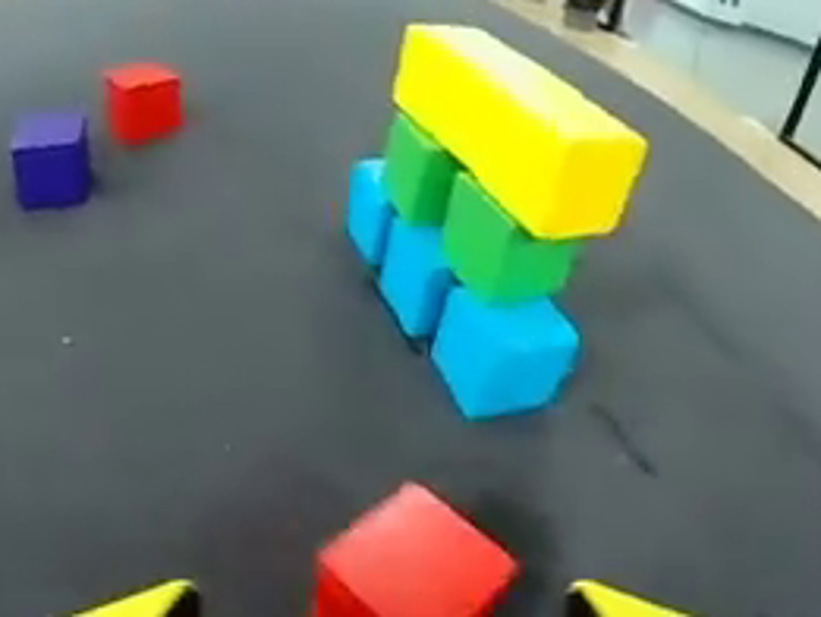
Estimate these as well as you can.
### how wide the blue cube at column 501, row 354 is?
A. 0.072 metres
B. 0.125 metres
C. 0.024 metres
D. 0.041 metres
D

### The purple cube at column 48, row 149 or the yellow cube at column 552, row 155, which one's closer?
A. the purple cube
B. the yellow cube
B

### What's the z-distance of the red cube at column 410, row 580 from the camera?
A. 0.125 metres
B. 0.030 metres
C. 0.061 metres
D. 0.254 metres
A

